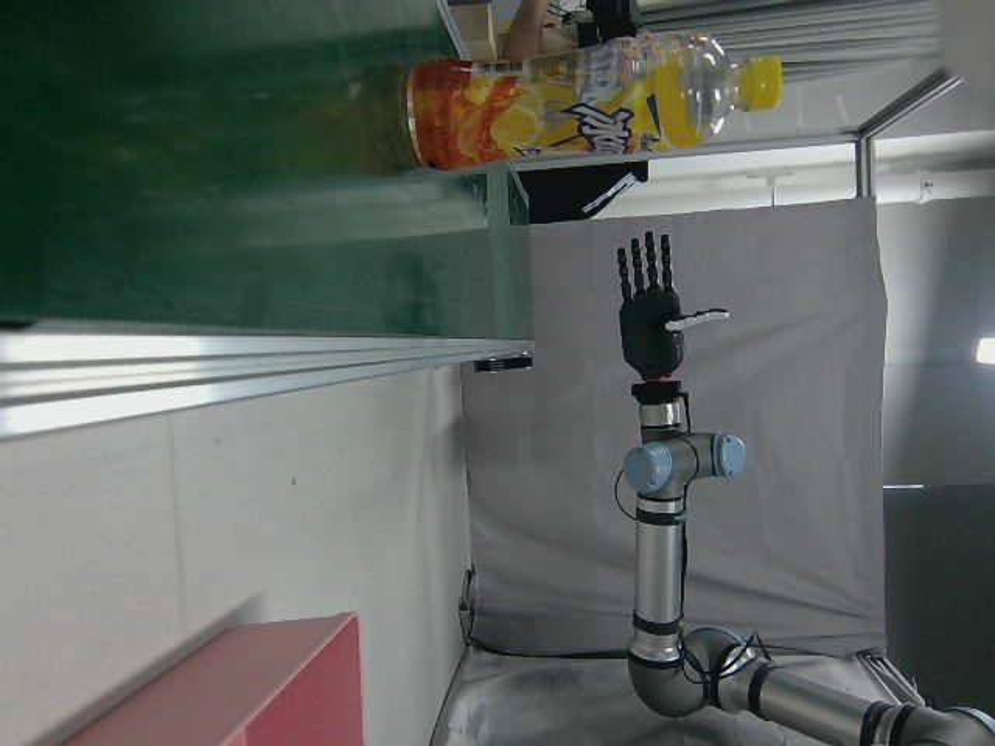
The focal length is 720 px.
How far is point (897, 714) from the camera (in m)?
1.029
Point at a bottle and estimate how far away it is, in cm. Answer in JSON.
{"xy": [647, 92], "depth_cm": 41.1}
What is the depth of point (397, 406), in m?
1.115
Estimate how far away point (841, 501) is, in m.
1.589
